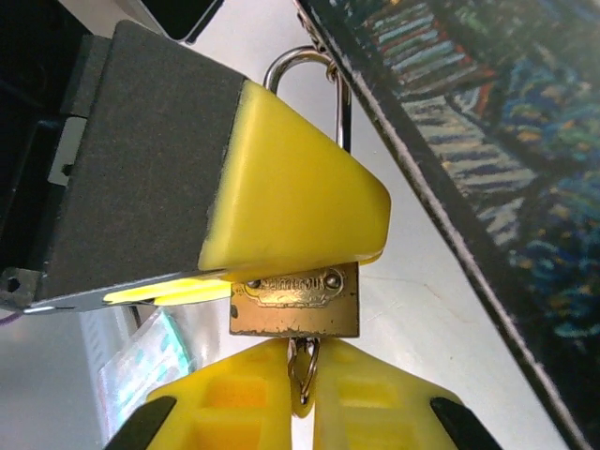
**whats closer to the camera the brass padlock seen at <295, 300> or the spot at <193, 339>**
The brass padlock seen at <295, 300>.

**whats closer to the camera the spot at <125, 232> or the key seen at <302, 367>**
The spot at <125, 232>.

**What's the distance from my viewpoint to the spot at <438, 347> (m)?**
0.136 meters.

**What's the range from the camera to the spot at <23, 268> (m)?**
0.082 meters.

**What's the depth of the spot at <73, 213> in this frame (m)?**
0.069 meters.

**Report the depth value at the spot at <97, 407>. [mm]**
309 millimeters.

